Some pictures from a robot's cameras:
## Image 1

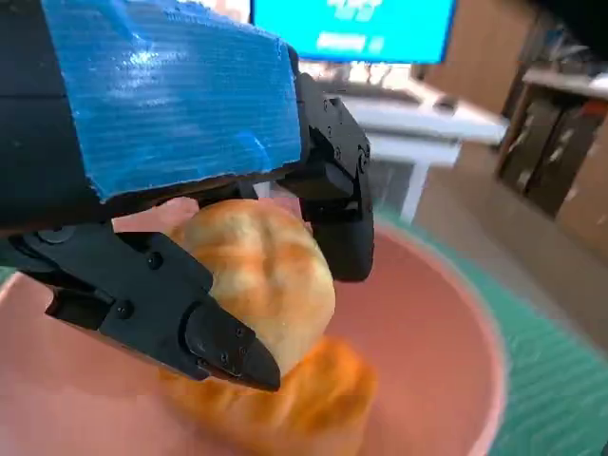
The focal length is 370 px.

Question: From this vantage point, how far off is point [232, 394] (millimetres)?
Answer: 155 mm.

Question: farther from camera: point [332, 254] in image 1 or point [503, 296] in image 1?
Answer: Point [503, 296] in image 1.

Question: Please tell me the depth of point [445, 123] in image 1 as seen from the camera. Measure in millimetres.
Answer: 986 mm.

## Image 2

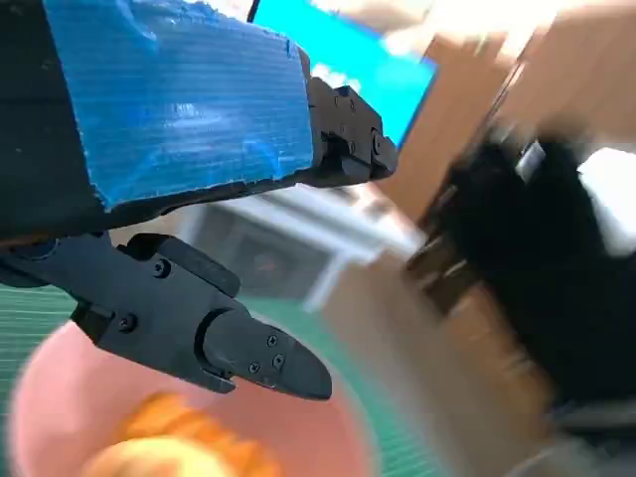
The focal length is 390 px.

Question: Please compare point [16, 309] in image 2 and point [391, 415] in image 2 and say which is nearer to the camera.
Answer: Point [16, 309] in image 2.

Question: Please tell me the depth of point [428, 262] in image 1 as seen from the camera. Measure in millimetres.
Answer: 211 mm.

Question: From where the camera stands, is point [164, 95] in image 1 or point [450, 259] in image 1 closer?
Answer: Point [164, 95] in image 1.

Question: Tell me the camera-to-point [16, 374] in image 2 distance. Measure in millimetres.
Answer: 285 mm.

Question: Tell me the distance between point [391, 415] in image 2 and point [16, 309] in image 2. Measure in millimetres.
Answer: 413 mm.

